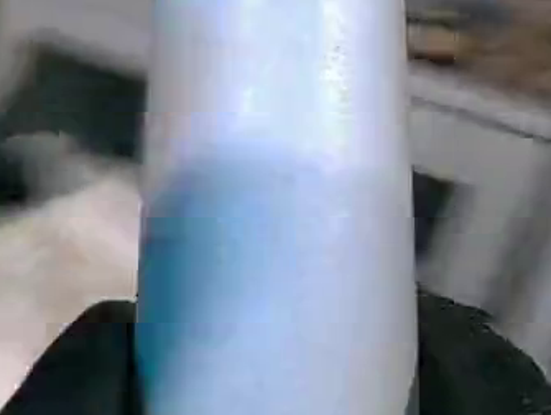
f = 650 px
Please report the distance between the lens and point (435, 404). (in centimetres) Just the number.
8.4
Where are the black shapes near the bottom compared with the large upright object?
They are on either side of it, one to the left and one to the right.
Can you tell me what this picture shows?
A blurry close-up of a pale, smooth, upright object with a bluish lower part, with dark shapes at the bottom corners and a cluttered, out-of-focus background.
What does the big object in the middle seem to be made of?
It looks like smooth, slightly shiny plastic, though the blur makes it hard to be sure.
